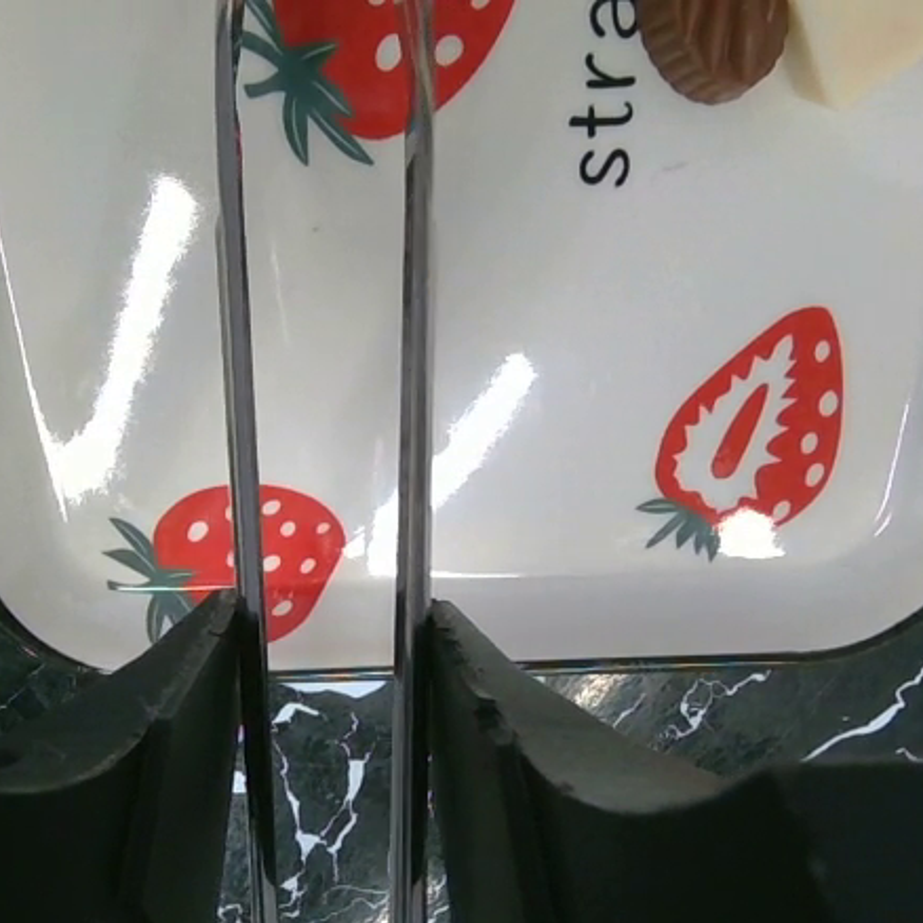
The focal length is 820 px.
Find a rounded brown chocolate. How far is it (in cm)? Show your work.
Position in the image: (715, 47)
Edges: (647, 51), (782, 51)
Span in pixels = 782 - 647 = 135 px
Actual span ~ 2.6 cm
Depth = focal length * actual span / span in pixels = 820 * 2.6 / 135 = 15.8 cm
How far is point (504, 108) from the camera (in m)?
0.18
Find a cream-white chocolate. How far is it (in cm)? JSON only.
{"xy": [846, 43], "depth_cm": 16.0}
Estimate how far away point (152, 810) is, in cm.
7.4
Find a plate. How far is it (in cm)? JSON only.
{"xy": [730, 336], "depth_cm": 19.7}
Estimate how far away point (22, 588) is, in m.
0.21
